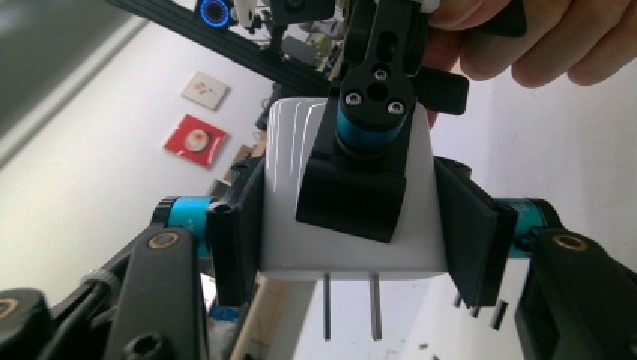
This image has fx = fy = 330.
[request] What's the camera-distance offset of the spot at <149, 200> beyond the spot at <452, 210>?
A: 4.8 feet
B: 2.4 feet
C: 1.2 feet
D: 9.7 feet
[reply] D
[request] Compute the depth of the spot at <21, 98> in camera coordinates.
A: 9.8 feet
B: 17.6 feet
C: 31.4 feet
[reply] A
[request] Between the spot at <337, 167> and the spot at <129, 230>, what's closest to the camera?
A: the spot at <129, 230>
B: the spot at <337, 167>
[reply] B
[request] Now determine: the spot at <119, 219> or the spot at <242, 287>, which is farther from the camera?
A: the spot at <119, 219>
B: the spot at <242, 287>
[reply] A
